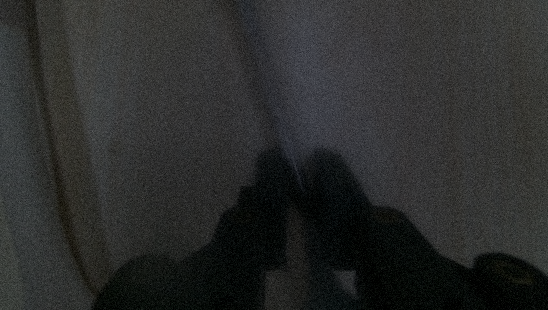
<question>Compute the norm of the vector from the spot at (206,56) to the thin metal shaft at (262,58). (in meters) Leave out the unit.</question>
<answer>0.024</answer>
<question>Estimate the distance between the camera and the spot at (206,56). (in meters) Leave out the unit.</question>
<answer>0.118</answer>
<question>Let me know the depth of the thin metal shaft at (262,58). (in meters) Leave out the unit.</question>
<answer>0.119</answer>
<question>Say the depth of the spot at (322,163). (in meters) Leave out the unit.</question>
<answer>0.087</answer>
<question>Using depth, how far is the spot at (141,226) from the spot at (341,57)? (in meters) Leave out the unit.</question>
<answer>0.108</answer>
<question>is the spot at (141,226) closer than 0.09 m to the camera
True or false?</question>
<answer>false</answer>
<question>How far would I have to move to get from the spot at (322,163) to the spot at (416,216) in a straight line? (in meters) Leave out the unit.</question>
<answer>0.057</answer>
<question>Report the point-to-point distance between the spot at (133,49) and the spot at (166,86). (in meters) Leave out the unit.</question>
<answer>0.021</answer>
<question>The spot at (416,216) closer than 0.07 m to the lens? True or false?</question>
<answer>false</answer>
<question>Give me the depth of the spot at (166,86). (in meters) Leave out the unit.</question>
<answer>0.116</answer>
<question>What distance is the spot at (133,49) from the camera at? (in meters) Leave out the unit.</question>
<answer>0.117</answer>
